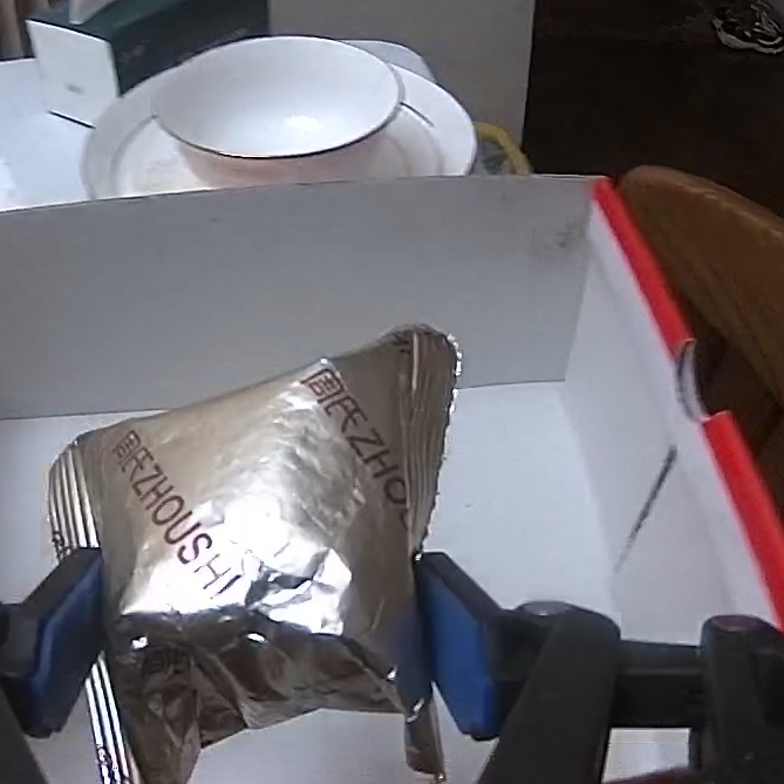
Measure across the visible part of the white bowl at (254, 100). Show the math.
Actual span: about 11.4 cm
Edge pixels: (154, 108), (399, 108)
Span in the image = 399 - 154 = 245 px
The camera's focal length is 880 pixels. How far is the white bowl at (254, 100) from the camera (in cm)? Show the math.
Depth = focal length * actual span / span in the image = 880 * 11.4 / 245 = 40.9 cm
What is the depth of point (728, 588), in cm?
20.4
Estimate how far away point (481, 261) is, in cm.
32.4
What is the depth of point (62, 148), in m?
0.548
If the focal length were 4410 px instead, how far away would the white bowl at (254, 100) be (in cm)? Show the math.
Depth = focal length * actual span / span in the image = 4410 * 11.4 / 245 = 205.2 cm
